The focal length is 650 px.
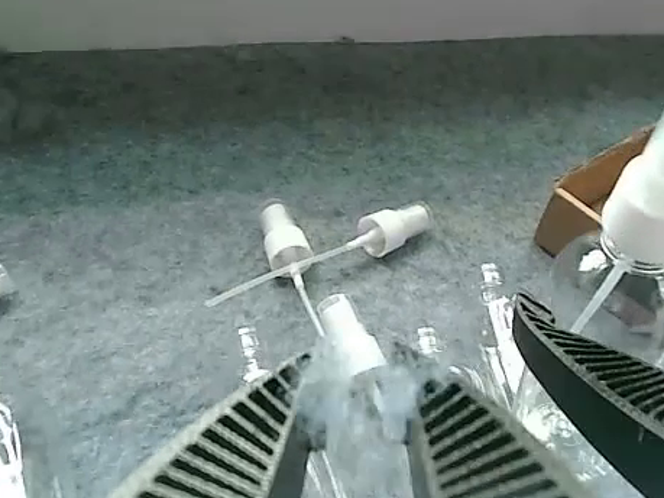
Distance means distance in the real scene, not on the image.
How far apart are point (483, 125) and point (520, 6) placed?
15.3 centimetres

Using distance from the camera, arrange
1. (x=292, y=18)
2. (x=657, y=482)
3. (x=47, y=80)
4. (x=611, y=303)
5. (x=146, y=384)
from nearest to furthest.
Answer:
1. (x=657, y=482)
2. (x=611, y=303)
3. (x=146, y=384)
4. (x=47, y=80)
5. (x=292, y=18)

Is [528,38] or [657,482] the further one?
[528,38]

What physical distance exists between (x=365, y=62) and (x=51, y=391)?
31.5 centimetres

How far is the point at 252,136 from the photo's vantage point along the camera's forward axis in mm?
415

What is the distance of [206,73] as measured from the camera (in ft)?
1.49

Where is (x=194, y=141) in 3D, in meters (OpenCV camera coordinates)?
(-0.084, -0.066, 0.406)

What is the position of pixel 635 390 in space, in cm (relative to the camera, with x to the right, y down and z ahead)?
(7.5, 3.5, 15.8)

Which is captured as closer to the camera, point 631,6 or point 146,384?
point 146,384

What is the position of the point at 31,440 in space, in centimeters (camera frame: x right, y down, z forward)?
(-12.1, 7.8, 27.1)

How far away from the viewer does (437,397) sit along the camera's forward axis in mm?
112

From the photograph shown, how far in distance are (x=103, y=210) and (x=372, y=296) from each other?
15.3 cm

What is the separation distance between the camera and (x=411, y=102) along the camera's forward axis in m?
0.46

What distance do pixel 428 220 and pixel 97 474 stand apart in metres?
0.21

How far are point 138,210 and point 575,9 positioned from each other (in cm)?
41.2

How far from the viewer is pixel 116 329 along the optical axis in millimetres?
310

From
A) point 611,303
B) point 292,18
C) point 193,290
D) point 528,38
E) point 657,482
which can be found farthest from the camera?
point 528,38

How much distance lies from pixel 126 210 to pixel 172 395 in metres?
0.12

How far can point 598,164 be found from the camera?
37.6cm

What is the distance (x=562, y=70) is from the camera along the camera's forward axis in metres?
0.51

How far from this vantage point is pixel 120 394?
0.29 metres

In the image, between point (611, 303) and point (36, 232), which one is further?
point (36, 232)

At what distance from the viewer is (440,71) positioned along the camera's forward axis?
0.49 meters
